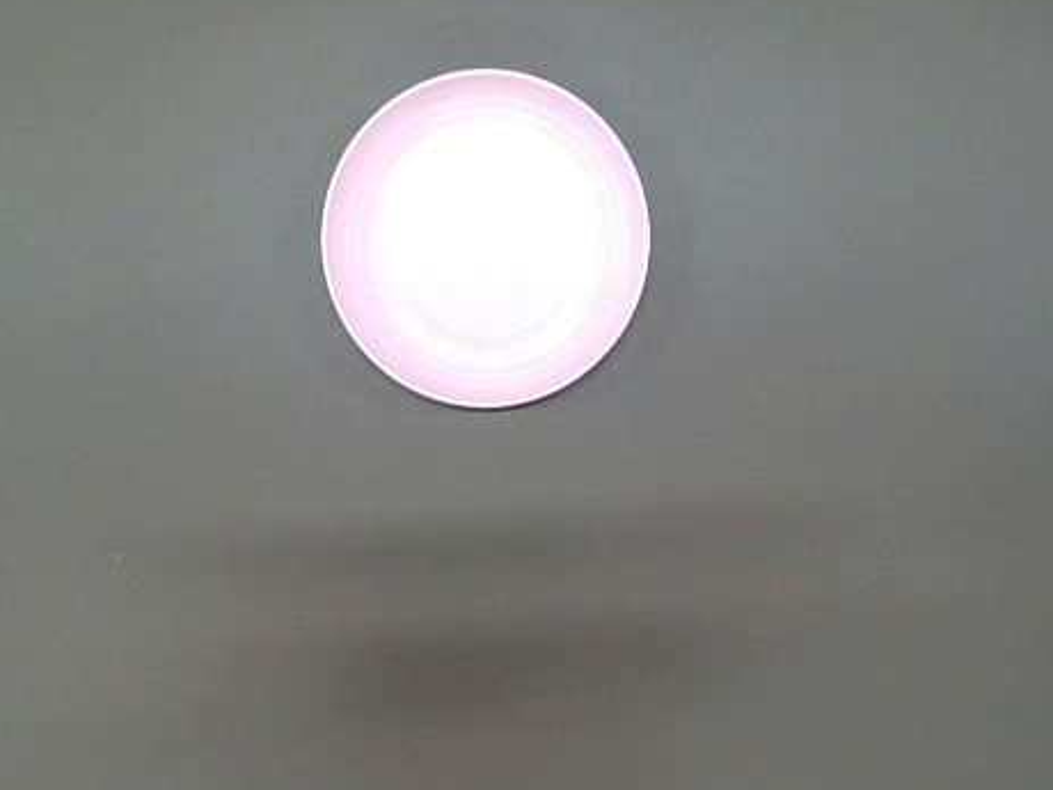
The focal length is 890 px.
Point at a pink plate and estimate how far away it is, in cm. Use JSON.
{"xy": [486, 241], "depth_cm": 55.0}
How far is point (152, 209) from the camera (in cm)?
56.1
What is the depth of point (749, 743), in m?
0.606
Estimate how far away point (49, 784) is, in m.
0.634
